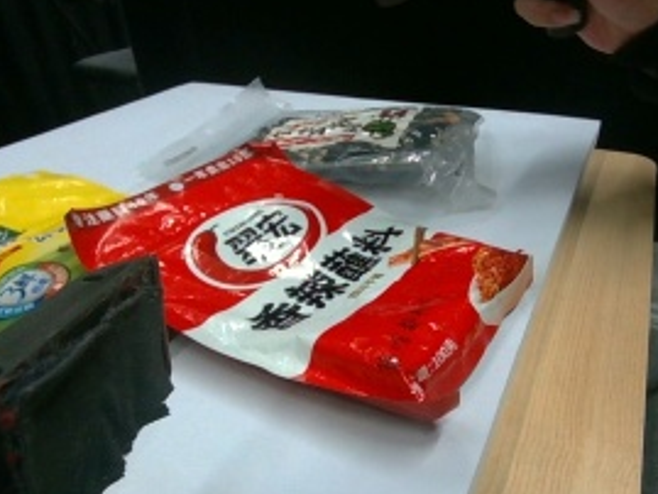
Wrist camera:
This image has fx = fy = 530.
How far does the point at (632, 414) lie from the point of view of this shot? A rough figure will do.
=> 22 centimeters, roughly.
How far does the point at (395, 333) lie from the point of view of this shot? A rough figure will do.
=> 21 centimeters, roughly.
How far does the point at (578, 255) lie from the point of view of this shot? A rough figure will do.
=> 34 centimeters, roughly.
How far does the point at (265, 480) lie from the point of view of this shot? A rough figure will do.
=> 19 centimeters, roughly.
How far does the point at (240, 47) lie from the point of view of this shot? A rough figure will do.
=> 124 centimeters, roughly.
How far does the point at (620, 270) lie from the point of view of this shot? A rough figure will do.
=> 32 centimeters, roughly.
